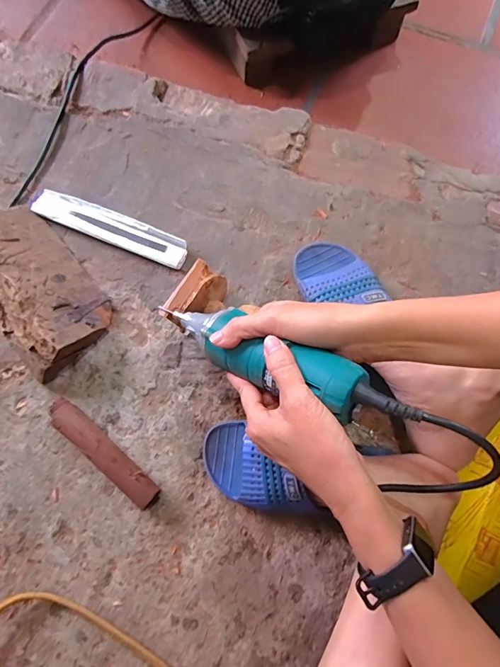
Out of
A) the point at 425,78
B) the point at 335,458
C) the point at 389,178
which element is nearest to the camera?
the point at 335,458

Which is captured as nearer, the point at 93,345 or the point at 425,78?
the point at 93,345

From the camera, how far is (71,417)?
459 millimetres

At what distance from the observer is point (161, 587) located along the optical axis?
431 millimetres

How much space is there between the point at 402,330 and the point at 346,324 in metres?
0.044

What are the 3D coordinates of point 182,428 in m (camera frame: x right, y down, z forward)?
(-0.078, 0.110, 0.481)

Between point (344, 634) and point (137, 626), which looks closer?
point (344, 634)

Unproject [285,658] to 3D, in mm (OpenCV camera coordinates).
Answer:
(35, 321, 410)

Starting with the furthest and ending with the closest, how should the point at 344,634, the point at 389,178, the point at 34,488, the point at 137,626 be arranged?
1. the point at 389,178
2. the point at 34,488
3. the point at 137,626
4. the point at 344,634

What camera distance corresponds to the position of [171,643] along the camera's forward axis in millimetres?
413

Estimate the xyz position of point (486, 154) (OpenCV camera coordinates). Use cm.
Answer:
(39.8, -30.0, 69.6)

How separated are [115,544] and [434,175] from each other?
0.599 metres

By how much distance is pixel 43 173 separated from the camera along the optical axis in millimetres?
567

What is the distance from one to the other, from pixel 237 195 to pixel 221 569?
1.471 feet

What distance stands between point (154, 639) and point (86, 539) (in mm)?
120

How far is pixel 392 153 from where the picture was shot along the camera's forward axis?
578 millimetres

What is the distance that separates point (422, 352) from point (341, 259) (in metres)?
0.211

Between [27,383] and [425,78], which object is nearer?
[27,383]

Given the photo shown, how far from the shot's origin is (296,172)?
56.4 cm

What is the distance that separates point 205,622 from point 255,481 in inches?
5.89

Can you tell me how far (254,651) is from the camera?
1.348ft

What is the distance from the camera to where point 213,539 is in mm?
443

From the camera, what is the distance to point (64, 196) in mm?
549
